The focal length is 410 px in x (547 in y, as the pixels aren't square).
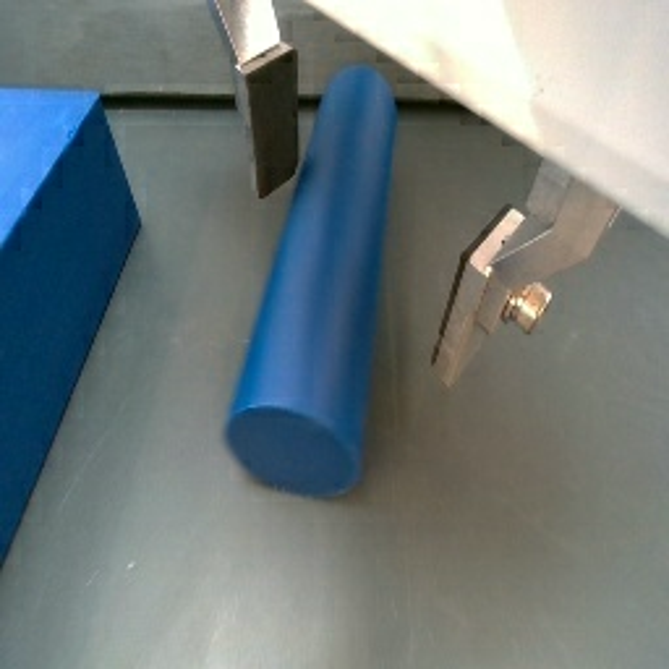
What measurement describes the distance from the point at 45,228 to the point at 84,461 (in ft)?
0.20

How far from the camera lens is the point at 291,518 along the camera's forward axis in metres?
0.13

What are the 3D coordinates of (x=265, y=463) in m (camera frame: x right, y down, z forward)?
(-0.019, 0.029, 0.126)

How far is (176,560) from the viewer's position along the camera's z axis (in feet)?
0.41

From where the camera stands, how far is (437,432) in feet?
0.48

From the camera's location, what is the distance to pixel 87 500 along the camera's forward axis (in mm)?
134

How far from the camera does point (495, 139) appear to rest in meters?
0.24

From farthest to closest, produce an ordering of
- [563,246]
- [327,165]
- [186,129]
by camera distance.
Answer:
[186,129]
[327,165]
[563,246]

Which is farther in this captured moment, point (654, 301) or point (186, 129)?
point (186, 129)

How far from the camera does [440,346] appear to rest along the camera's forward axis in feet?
0.43

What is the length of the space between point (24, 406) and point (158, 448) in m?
0.04

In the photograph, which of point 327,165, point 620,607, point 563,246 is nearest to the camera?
point 563,246

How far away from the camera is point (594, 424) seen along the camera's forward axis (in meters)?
0.15

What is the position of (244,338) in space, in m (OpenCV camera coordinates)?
(-0.034, 0.000, 0.167)

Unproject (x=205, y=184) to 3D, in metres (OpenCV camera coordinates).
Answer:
(-0.065, -0.062, 0.219)

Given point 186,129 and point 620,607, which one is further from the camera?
point 186,129

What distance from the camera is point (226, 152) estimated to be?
9.21 inches

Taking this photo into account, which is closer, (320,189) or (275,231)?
(320,189)

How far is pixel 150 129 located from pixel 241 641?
0.733ft

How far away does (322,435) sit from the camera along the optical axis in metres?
0.11

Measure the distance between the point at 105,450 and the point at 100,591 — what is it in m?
0.04

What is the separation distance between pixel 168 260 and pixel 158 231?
1.8 centimetres

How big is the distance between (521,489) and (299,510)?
0.242ft
